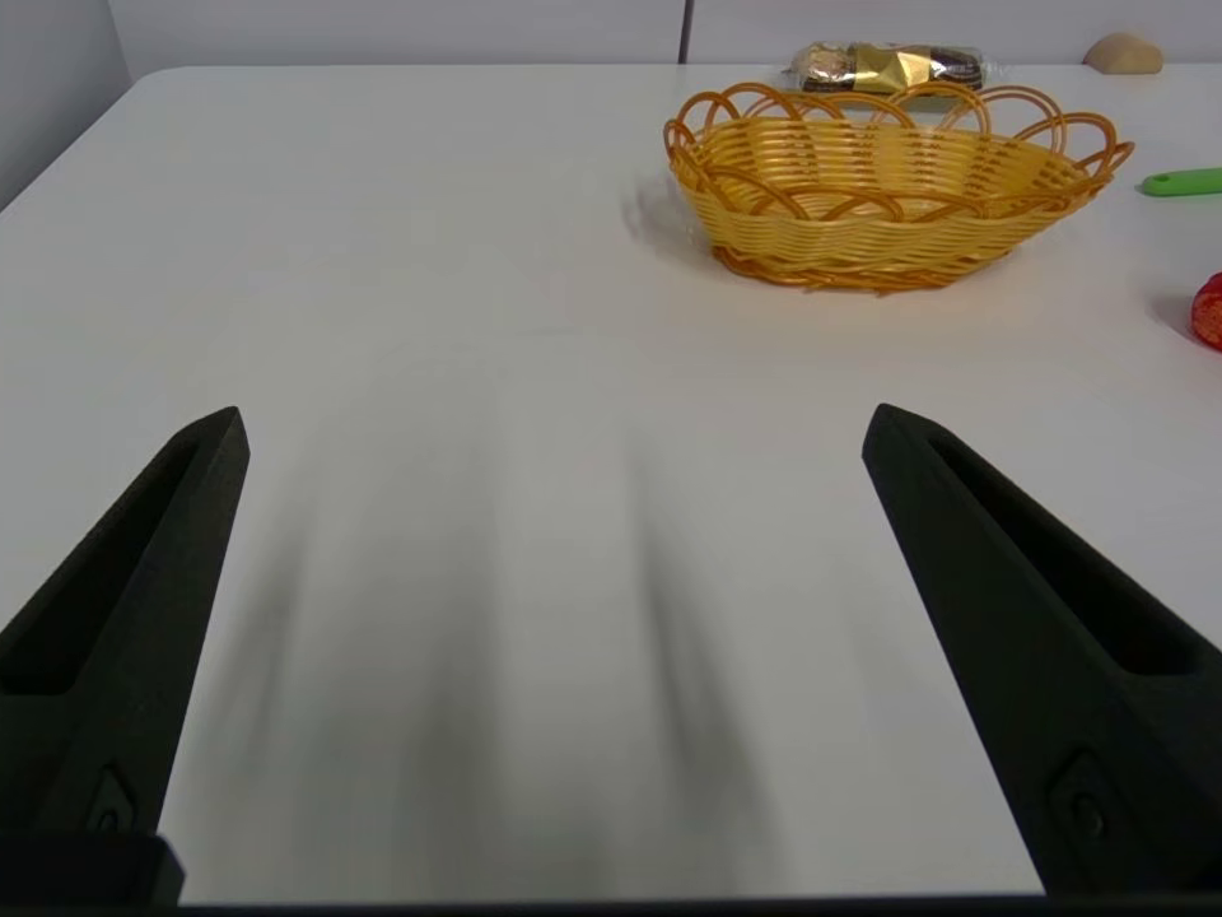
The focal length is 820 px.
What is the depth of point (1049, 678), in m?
0.08
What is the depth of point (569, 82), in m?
0.55
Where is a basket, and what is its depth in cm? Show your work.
Pixel: (857, 199)
Edges: (681, 187), (1104, 187)
Size in the image = 1104 − 681 = 423 px
True size ≈ 16.1 cm
Depth = focal length × true size / size in the image = 820 × 16.1 / 423 = 31.2 cm
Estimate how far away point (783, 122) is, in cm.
37.5
